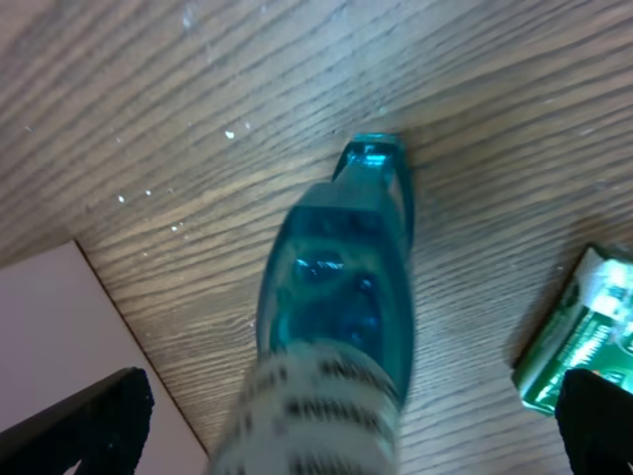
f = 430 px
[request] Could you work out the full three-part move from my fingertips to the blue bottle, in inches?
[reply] Left 0.1in, up 0.9in and forward 0.1in.
